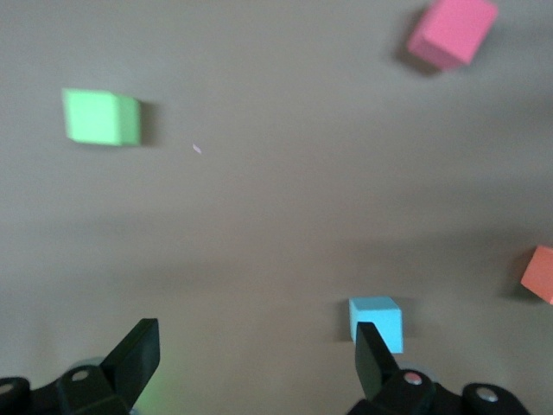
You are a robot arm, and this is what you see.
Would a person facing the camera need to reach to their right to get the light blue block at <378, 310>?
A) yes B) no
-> B
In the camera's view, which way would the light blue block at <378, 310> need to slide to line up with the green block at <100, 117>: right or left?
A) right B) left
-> B
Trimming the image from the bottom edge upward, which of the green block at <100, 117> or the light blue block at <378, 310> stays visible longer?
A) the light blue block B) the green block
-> B
